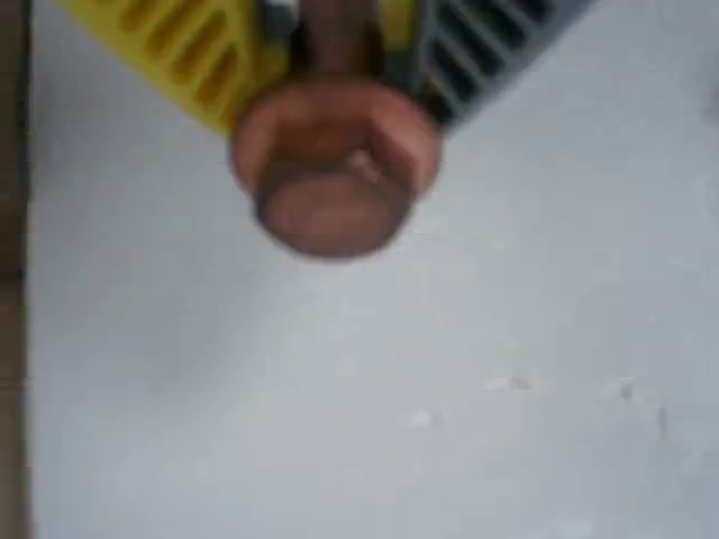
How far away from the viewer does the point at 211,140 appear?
0.502 ft

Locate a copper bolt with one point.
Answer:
[334,167]

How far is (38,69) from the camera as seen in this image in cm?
13.8

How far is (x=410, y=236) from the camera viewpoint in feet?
0.580
